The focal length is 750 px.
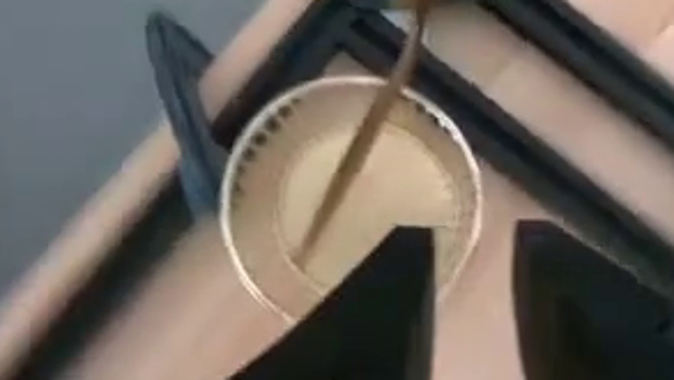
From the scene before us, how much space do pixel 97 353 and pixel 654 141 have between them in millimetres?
261

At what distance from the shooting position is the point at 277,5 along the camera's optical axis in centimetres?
34.1

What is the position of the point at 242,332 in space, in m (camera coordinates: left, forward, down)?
(0.040, 0.339, 0.061)

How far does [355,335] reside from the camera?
7.1cm

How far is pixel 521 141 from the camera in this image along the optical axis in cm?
31.6

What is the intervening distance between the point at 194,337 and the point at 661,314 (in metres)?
0.288

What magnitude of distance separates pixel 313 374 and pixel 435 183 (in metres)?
0.276

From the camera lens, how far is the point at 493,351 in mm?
329

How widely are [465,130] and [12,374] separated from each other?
215mm

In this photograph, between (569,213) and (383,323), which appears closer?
(383,323)

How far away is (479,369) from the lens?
329 mm

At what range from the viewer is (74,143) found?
47.21 inches

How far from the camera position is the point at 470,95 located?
0.315m

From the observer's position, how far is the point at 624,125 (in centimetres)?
32.1

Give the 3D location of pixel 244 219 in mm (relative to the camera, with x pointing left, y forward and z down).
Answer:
(40, 342, 13)

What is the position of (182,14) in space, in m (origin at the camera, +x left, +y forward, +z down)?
(0.244, 1.204, -0.281)

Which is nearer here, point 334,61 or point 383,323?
point 383,323

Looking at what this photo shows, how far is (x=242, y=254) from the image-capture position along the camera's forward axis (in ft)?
1.118

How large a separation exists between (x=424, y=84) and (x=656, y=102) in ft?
0.333

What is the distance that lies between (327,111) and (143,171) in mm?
86
